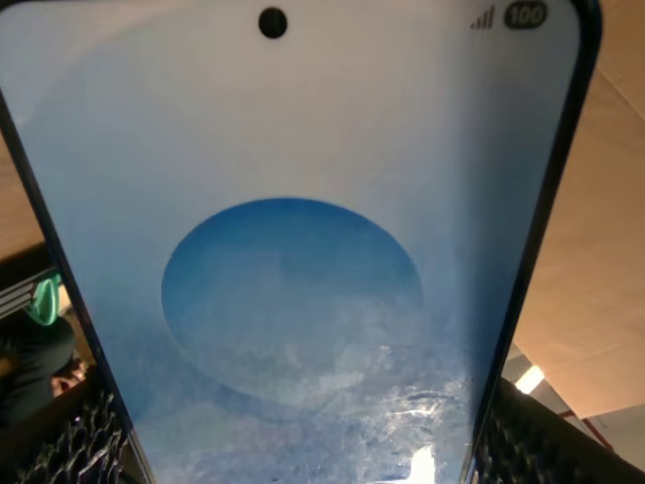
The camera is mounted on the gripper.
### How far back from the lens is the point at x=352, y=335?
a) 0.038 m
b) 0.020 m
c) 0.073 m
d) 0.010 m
c) 0.073 m

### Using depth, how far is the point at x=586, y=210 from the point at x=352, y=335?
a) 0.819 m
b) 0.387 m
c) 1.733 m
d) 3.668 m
a) 0.819 m

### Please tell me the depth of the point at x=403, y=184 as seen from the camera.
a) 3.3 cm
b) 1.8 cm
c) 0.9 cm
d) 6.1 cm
d) 6.1 cm

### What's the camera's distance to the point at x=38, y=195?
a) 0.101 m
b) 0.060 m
b) 0.060 m

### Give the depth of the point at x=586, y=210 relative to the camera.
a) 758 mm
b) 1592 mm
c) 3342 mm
a) 758 mm

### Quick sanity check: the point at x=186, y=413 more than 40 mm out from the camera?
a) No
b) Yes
b) Yes

